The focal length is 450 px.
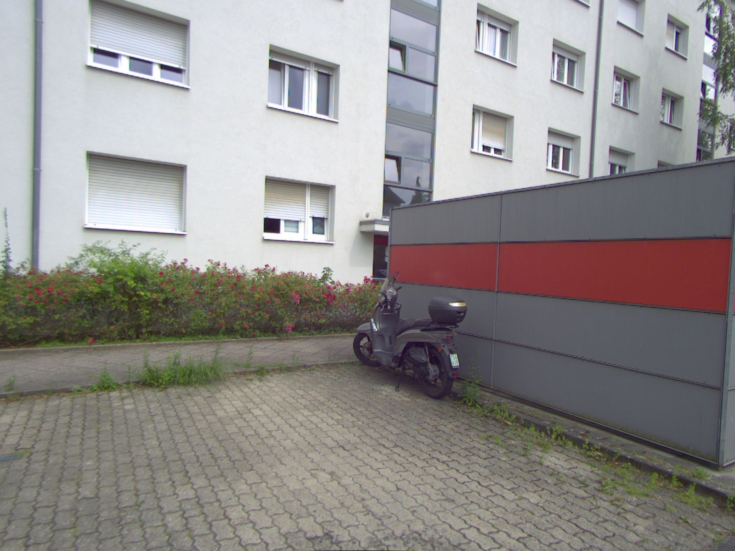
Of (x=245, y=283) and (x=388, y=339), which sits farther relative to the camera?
(x=245, y=283)

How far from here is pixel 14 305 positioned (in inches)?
261

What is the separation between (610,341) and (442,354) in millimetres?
1672

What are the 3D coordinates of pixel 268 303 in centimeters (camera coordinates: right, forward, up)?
(-181, 821, -49)

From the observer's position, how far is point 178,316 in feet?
24.9

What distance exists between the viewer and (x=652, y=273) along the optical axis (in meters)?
3.81

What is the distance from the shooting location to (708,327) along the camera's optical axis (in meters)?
3.45

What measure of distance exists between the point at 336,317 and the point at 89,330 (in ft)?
14.7

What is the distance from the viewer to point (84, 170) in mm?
8422

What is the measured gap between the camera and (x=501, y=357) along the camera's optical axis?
5139 millimetres

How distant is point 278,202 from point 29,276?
4.99m

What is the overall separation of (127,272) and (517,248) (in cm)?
574

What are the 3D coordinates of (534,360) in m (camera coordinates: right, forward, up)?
(1.74, 4.74, -0.86)

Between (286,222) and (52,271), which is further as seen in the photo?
(286,222)

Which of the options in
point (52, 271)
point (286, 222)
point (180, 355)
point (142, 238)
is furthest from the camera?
point (286, 222)

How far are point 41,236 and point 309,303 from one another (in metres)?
4.88

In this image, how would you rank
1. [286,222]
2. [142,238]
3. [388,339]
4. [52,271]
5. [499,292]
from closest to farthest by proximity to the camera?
[499,292], [388,339], [52,271], [142,238], [286,222]

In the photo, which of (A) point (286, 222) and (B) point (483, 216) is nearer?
(B) point (483, 216)

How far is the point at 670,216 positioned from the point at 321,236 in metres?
8.25

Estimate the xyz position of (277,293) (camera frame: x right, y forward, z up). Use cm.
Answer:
(-172, 858, -33)

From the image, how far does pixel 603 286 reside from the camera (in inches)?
165

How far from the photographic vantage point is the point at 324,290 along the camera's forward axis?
8.82 m

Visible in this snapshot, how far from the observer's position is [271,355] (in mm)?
6916
